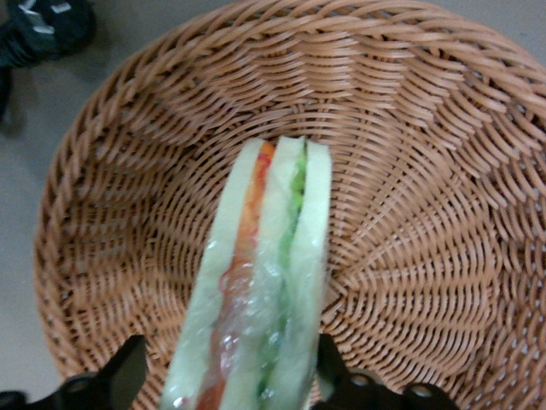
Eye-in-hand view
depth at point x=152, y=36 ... 0.20 metres
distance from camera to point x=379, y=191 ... 0.19 metres
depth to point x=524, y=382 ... 0.18 metres
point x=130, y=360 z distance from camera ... 0.13 metres
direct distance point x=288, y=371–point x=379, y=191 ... 0.11 metres
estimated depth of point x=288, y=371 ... 0.13 metres
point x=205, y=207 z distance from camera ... 0.20 metres
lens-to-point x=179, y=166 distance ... 0.20 metres
